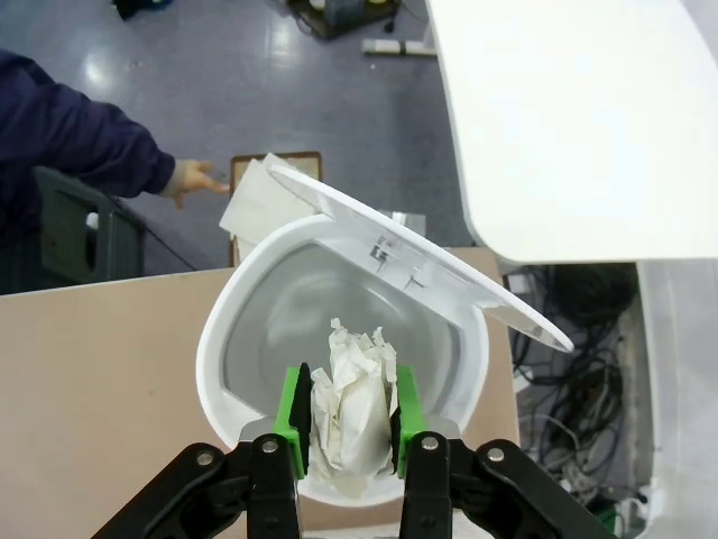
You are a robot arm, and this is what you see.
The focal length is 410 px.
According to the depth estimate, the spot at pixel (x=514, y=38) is forty centimetres from the camera.
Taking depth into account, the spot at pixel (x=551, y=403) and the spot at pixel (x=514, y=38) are one hundred twelve centimetres apart.
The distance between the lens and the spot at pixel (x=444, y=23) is forty centimetres.
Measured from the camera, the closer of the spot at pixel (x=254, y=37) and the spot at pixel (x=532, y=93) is the spot at pixel (x=532, y=93).
